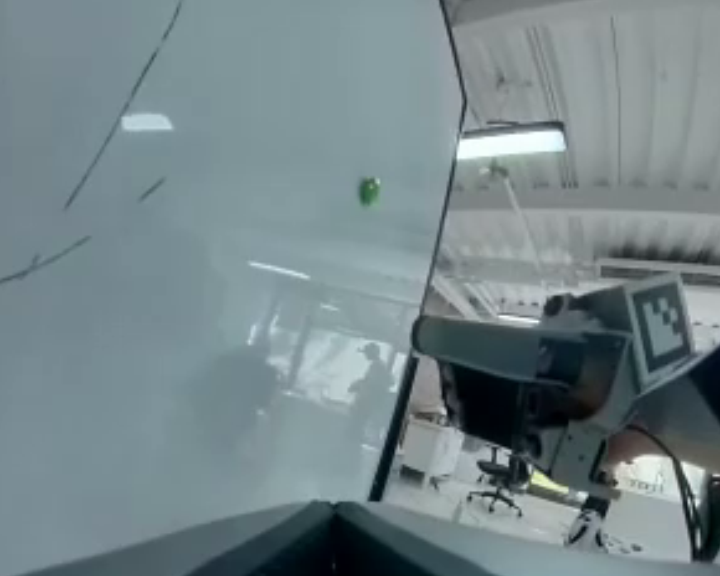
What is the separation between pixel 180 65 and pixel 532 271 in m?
4.787

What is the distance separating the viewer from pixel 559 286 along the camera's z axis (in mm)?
4189

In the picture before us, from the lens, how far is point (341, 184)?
0.364 metres

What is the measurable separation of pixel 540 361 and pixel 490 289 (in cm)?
551.4

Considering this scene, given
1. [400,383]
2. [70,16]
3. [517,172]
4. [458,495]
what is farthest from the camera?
[458,495]

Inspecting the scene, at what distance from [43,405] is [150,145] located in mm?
140

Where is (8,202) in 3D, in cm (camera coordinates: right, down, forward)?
(-14.1, -3.7, 11.4)

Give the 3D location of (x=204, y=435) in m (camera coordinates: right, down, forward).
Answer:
(-0.108, 0.103, 0.236)

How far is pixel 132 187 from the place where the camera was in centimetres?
16.8

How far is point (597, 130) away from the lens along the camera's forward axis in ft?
7.302

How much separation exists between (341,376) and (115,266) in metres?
0.304

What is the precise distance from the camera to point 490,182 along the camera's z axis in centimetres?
328.3

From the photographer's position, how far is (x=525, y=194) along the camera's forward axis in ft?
10.174

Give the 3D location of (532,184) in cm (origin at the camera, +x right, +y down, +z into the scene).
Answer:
(148.9, -89.6, 307.0)

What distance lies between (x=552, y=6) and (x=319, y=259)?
1.883m

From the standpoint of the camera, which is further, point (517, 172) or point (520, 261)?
point (520, 261)

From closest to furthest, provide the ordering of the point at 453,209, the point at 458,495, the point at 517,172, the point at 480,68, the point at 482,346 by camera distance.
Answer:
the point at 482,346, the point at 480,68, the point at 517,172, the point at 453,209, the point at 458,495

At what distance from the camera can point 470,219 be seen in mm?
3920

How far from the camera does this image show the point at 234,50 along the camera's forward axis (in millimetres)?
212

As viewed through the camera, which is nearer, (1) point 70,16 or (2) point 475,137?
(1) point 70,16

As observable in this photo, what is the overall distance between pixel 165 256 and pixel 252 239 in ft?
0.242

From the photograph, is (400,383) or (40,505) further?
(400,383)

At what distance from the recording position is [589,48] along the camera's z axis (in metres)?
1.687
